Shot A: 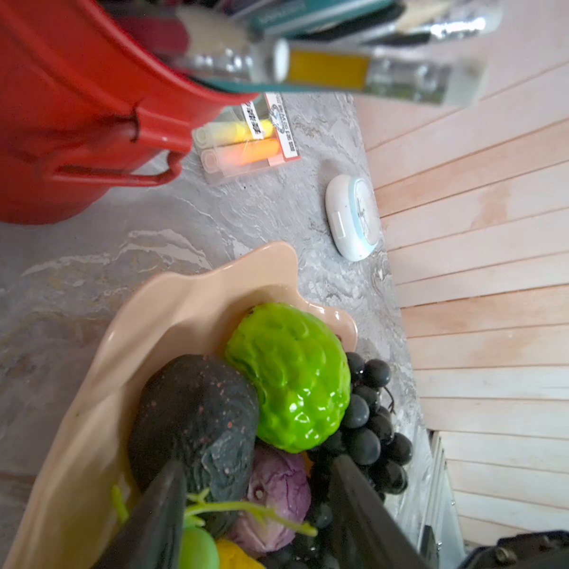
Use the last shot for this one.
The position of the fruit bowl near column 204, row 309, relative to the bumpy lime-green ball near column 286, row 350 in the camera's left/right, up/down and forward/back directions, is 0.042 m left, 0.019 m up and 0.003 m forward.
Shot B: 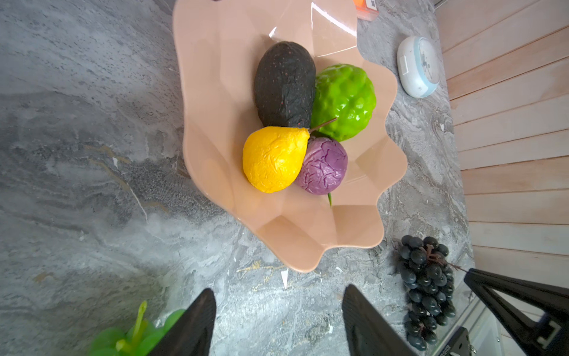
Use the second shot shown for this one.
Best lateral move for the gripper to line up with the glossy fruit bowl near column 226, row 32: left.
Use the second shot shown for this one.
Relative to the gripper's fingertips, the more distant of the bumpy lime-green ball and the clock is the clock.
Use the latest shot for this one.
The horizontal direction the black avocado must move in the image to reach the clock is right.
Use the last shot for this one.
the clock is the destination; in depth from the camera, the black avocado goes farther
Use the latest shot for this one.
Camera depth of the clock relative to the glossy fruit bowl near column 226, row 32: farther.
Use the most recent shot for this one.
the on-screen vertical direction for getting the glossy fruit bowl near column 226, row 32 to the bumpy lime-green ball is down
